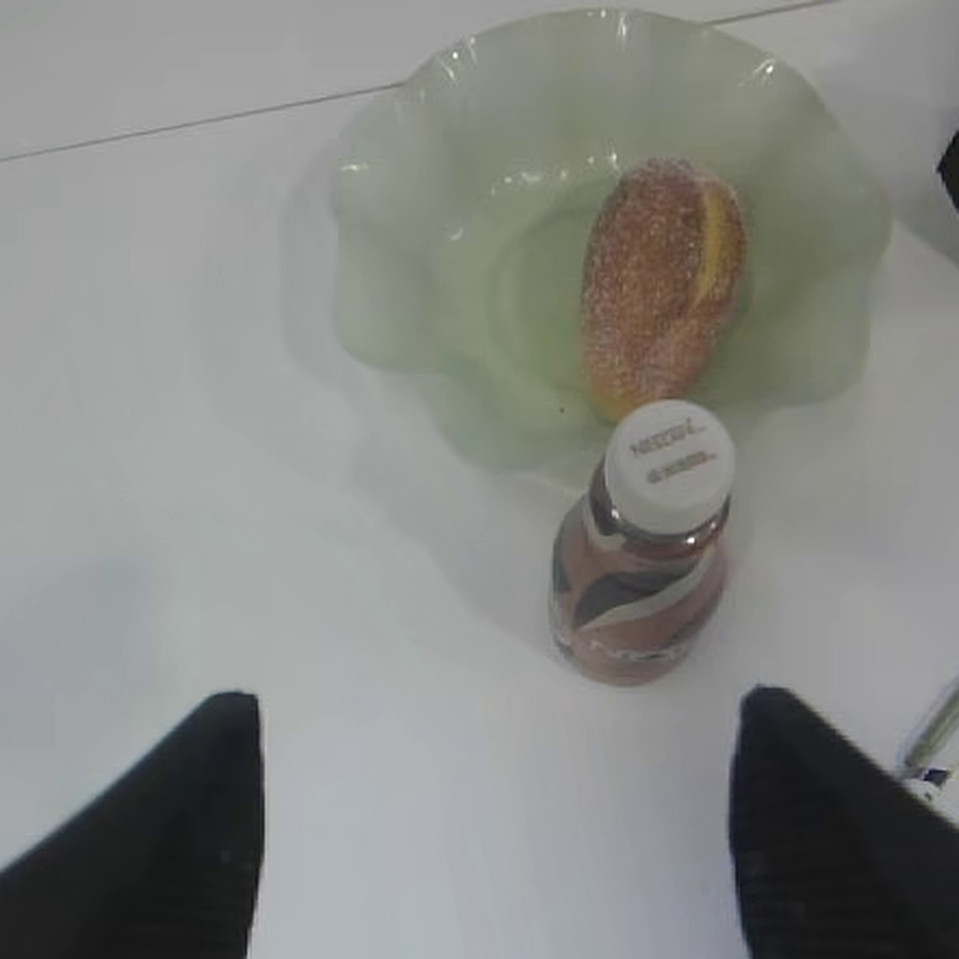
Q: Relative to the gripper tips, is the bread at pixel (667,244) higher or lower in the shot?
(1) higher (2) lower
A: 1
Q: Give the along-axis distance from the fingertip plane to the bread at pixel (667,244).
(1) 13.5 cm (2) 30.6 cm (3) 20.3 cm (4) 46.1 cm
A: 2
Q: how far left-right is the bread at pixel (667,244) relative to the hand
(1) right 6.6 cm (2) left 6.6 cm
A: 1
